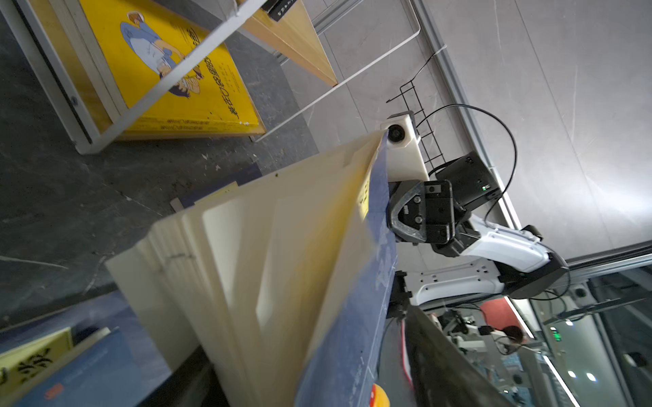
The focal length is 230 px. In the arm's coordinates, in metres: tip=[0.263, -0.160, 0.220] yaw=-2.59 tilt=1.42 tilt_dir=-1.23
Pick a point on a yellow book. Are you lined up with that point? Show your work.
Yellow book: at (141, 38)
Going straight down, the gripper lands at: (113, 390)
Error right in the picture ≈ -0.158 m, after correcting for the viewing angle (in raw pixels, the point is right of the landing spot)
Error up in the picture ≈ 0.256 m
Picture right, in the arm's axes = (cos(yaw), sin(yaw)) = (cos(-2.59), sin(-2.59)) = (-0.852, -0.524)
Picture up, in the arm's axes = (-sin(yaw), cos(yaw)) = (0.524, -0.852)
Move = error right × picture right + error up × picture up = -0.158 × (-0.852, -0.524) + 0.256 × (0.524, -0.852) = (0.269, -0.135) m
New position = tip + move = (0.263, -0.160) + (0.269, -0.135) = (0.532, -0.295) m
Length of the move = √(0.269² + (-0.135)²) = 0.301 m
Lined up (within 0.02 m)? 0.301 ≥ 0.02, so no
